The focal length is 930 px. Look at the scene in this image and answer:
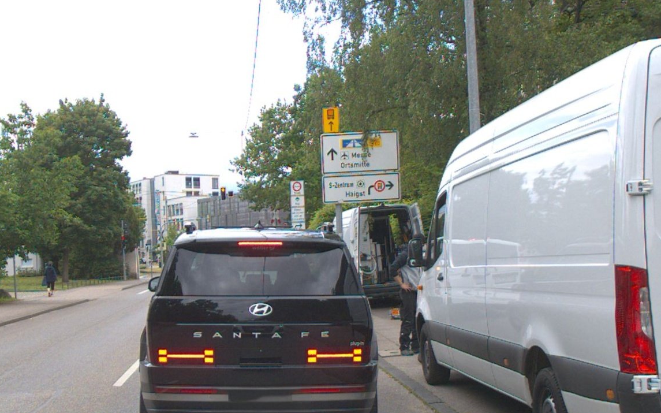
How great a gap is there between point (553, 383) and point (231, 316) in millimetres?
2298

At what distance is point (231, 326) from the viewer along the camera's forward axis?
6530 mm

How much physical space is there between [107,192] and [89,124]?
450cm

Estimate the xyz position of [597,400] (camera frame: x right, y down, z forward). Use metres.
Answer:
(1.64, 1.14, 5.81)

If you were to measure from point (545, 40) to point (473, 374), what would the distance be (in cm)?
1228

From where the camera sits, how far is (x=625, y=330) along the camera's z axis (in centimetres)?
537

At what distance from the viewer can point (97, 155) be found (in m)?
59.1

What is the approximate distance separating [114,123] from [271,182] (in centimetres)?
1113

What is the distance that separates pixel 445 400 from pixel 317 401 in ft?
10.9

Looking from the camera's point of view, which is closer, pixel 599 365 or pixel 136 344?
pixel 599 365

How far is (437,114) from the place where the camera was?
2141 centimetres

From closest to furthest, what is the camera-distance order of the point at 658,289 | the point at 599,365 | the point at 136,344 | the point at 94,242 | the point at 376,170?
the point at 658,289 < the point at 599,365 < the point at 136,344 < the point at 376,170 < the point at 94,242

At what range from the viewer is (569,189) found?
20.5 feet

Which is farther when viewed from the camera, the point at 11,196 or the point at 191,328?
the point at 11,196

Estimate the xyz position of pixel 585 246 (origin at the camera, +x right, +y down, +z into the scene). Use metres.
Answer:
(1.59, 0.24, 5.94)

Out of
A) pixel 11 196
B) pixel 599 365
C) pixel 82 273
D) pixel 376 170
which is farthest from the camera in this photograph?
pixel 82 273

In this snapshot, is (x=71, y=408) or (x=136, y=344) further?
(x=136, y=344)

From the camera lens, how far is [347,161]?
24279 millimetres

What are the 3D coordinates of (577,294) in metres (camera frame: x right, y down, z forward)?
(1.56, 0.54, 6.00)

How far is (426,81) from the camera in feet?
73.1

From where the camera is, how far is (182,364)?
6525mm

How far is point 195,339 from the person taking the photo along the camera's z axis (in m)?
6.66

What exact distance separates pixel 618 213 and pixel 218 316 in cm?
277
